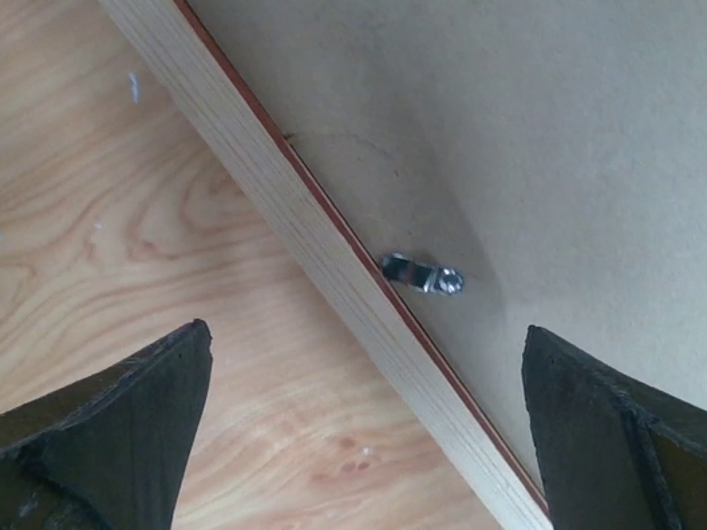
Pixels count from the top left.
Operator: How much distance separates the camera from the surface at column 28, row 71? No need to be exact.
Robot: Around 0.15 metres.
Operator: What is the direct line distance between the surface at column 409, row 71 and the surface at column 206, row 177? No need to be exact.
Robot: Around 0.06 metres.
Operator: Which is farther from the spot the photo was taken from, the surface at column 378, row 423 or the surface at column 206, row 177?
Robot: The surface at column 378, row 423.
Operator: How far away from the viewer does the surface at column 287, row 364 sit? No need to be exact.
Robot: Around 0.19 metres.
